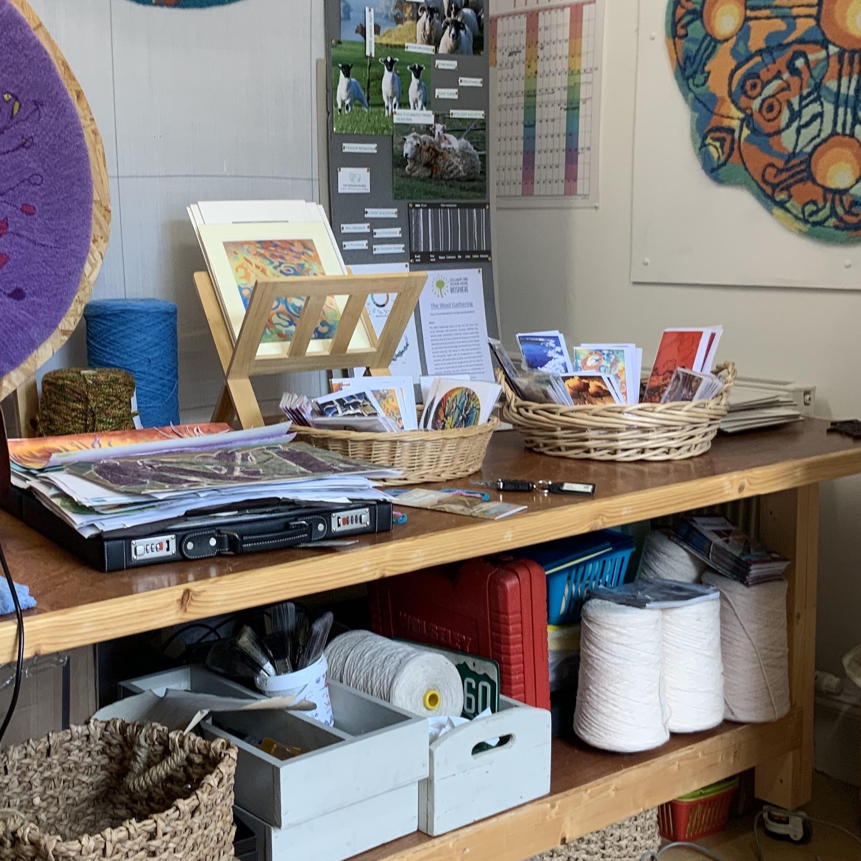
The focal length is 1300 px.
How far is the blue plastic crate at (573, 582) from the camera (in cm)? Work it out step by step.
Edge pixels: (519, 556), (619, 531)
True size ≈ 17.7 cm
Apparent size = √((619 - 519)² + (556 - 531)²) = 103 px
Depth = focal length × true size / apparent size = 1300 × 17.7 / 103 = 223.4 cm
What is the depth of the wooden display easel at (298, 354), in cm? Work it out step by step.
Edge pixels: (193, 280), (426, 280)
True size ≈ 38.8 cm
Apparent size = 426 - 193 = 233 px
Depth = focal length × true size / apparent size = 1300 × 38.8 / 233 = 216.5 cm
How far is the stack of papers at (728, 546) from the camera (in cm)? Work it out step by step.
Edge pixels: (678, 516), (774, 580)
True size ≈ 20.6 cm
Apparent size = √((774 - 678)² + (580 - 516)²) = 115 px
Depth = focal length × true size / apparent size = 1300 × 20.6 / 115 = 232.9 cm
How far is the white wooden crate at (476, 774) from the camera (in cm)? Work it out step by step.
Edge pixels: (419, 785), (551, 734)
True size ≈ 19.8 cm
Apparent size = √((551 - 419)² + (785 - 734)²) = 142 px
Depth = focal length × true size / apparent size = 1300 × 19.8 / 142 = 181.3 cm
